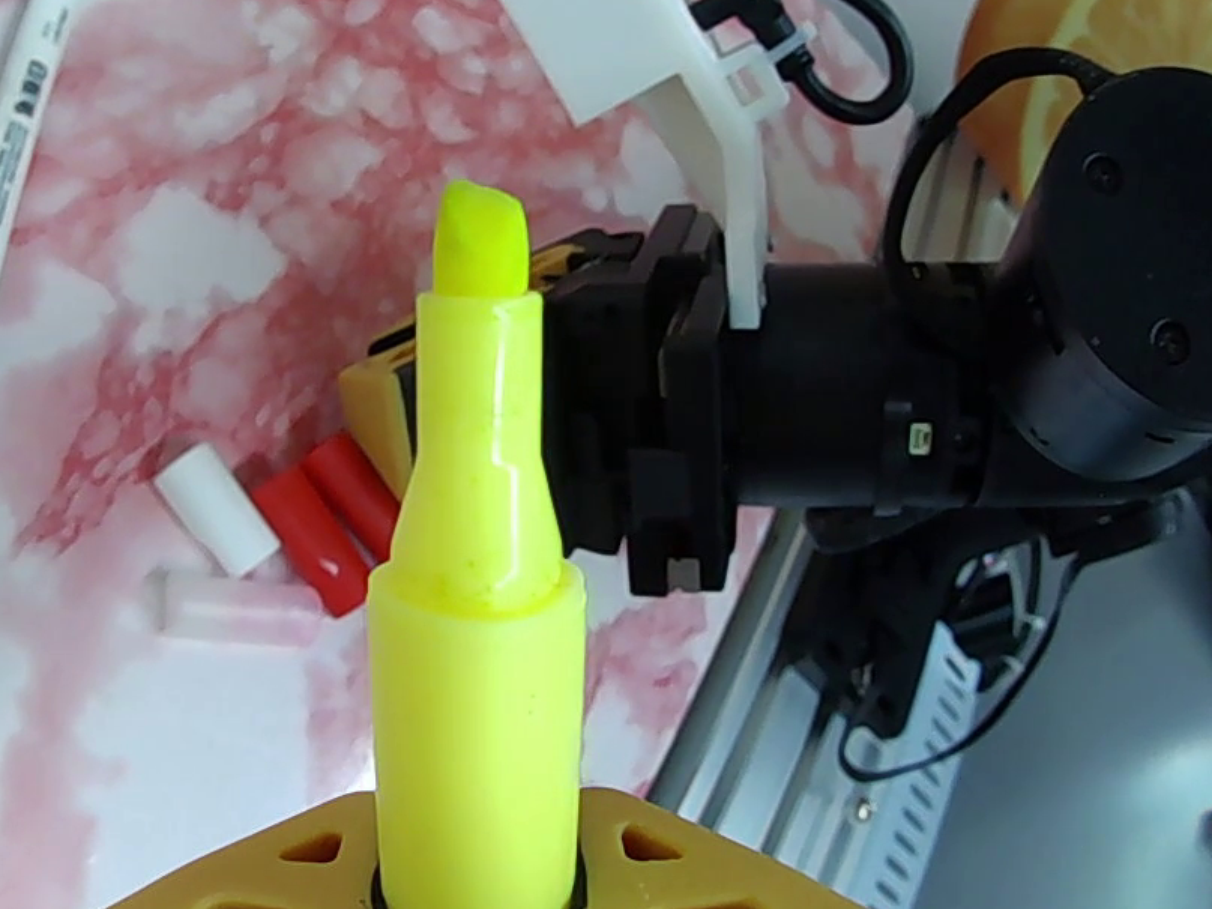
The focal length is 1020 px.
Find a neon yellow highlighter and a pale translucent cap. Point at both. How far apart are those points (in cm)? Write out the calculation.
Neon yellow highlighter: pixel (475, 480), depth ≈ 6.9 cm
Pale translucent cap: pixel (226, 607), depth ≈ 22.7 cm
Offset across the image ≈ 8.0 cm
Depth offset = 22.7 − 6.9 = 15.8 cm
Total distance = √(offset across the image² + depth offset²) = √(8.0² + 15.8²) = 17.7 cm
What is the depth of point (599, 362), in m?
0.211
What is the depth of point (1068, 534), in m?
0.298
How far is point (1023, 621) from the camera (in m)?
0.405
